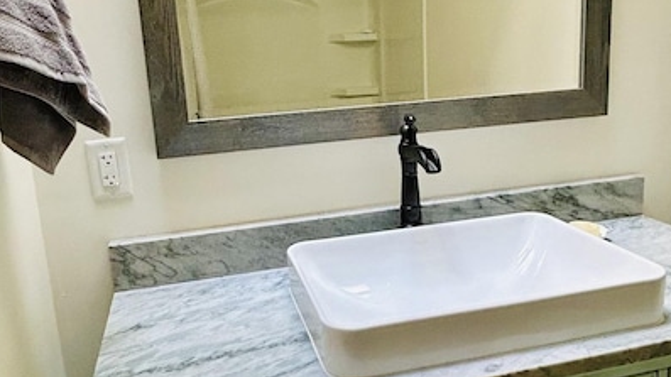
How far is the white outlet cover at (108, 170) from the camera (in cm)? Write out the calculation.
Edge pixels: (103, 138), (113, 201)
Real size ~ 12.7 cm
Size in pixels = sqrt((113 - 103)**2 + (201 - 138)**2) = 64 px
Focal length ~ 600 px
Depth = focal length * real size / size in pixels = 600 * 12.7 / 64 = 119.1 cm
